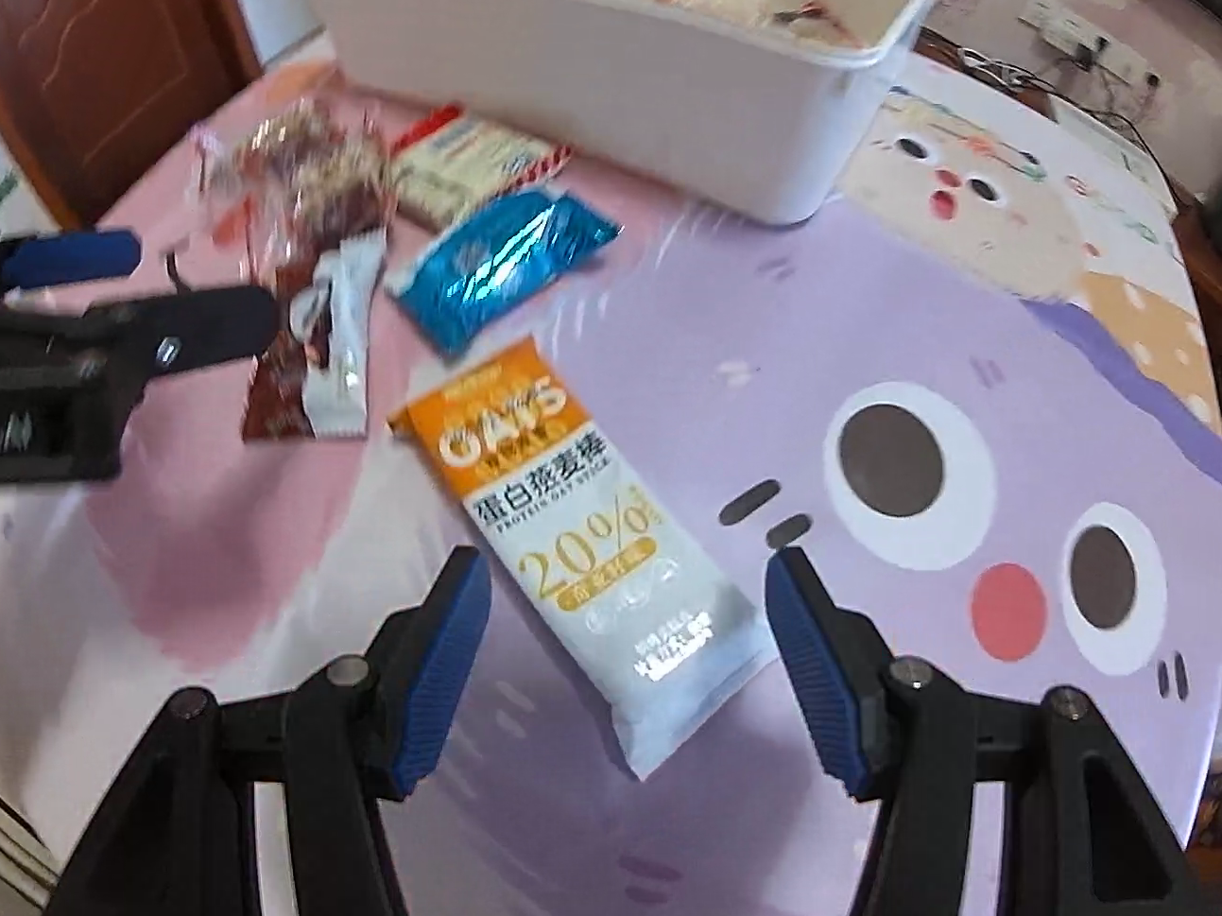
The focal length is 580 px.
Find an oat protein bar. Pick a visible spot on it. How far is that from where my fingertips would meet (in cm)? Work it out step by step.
Where the fingertips would meet: at (630, 567), depth ~ 12.9 cm
Oat protein bar: at (597, 532), depth ~ 14.4 cm
Forward = object depth - fingertip depth = 14.4 - 12.9 = 1.5 cm
Right of the fingertips ~ -0.8 cm
Down from the fingertips ~ -0.5 cm
Distance = sqrt(forward**2 + right**2 + down**2) = sqrt(1.5**2 + (-0.8)**2 + (-0.5)**2) = 1.8 cm
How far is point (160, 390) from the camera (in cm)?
18.3
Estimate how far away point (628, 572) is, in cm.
13.8
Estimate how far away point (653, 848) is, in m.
0.12
